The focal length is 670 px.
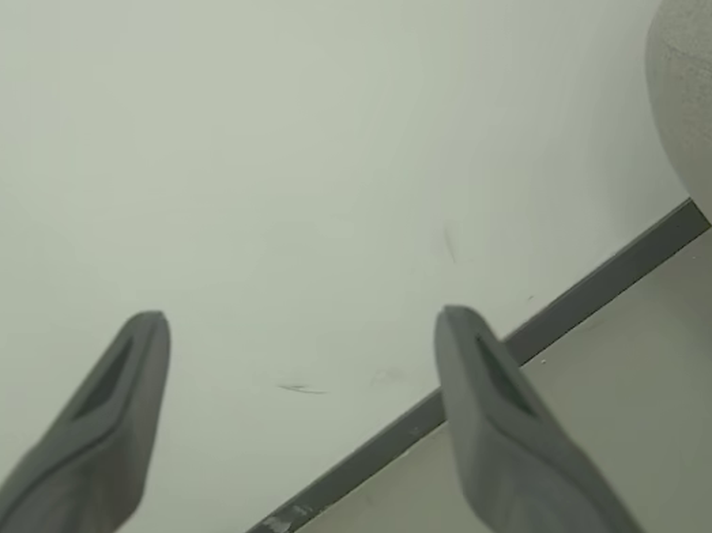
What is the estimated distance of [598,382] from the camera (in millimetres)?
775

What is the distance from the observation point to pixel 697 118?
434 millimetres

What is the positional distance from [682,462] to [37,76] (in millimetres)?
715

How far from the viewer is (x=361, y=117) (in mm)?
704

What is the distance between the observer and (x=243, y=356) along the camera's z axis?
0.836 meters

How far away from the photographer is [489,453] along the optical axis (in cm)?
8.8

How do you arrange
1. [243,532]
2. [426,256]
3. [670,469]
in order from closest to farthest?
[670,469]
[426,256]
[243,532]

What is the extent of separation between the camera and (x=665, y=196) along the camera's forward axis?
79.3cm

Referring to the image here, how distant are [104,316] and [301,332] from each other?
9.54 inches

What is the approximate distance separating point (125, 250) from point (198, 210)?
10.0cm

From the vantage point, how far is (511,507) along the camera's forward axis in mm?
83

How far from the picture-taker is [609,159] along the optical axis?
761 mm

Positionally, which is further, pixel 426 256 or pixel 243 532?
pixel 243 532

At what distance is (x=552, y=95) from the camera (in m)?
0.718

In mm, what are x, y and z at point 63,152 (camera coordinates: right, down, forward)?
(-308, -120, 685)

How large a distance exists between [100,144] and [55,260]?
15.7 cm

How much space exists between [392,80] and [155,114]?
240 mm

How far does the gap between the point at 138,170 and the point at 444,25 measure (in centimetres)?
33.9

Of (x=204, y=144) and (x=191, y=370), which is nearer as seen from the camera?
(x=204, y=144)

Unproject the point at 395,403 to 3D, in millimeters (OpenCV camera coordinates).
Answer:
(50, 183, 903)

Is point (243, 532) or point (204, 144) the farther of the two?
point (243, 532)

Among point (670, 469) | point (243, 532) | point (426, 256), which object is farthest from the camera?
point (243, 532)

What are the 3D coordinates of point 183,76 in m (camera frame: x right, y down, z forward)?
(-0.171, -0.187, 0.660)
